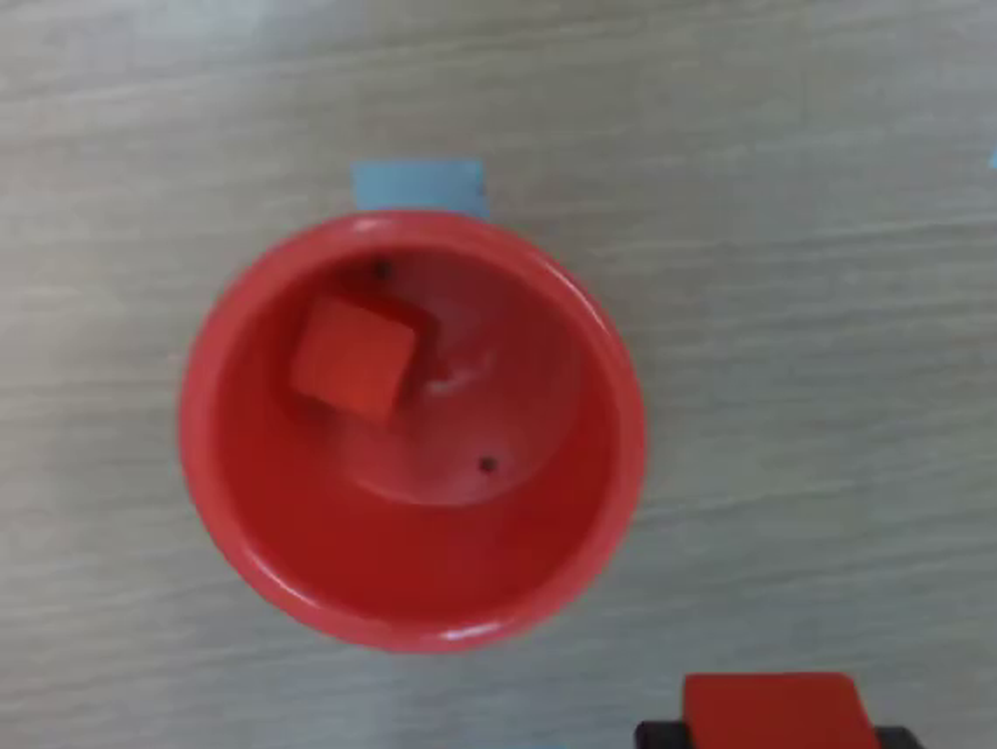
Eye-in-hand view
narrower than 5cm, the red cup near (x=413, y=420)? No
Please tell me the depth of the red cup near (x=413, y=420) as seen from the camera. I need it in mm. 289mm
